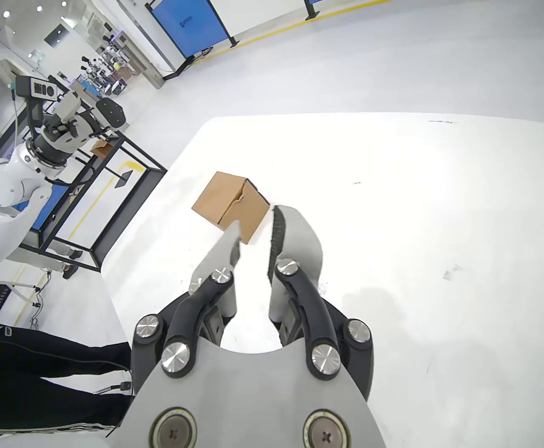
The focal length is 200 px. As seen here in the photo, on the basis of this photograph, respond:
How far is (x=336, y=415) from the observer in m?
0.048

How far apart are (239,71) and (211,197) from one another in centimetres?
295.1

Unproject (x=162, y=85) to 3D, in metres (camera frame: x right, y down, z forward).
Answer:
(-1.873, -2.911, 4.150)

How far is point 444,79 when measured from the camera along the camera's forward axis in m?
1.015

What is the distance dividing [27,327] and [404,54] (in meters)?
4.342

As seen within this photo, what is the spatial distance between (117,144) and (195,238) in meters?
1.157

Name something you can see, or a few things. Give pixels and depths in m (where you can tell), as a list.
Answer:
- black metal frame rack [128, 218]
- carton [231, 203]: 0.306 m

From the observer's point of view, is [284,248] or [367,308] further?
[367,308]

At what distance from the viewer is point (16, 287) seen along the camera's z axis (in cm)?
254.2

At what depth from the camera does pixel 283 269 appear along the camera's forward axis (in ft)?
0.293

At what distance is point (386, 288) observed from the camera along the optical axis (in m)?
0.222

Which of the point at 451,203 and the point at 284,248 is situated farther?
the point at 451,203

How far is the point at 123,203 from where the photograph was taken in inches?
58.63

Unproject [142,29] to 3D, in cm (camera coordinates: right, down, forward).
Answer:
(-188.9, -345.5, 333.1)

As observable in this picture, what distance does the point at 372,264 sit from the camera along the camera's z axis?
24.1 cm

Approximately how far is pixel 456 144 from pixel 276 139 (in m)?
0.314

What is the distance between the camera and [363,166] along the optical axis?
0.305 metres

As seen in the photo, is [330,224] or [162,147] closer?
[330,224]
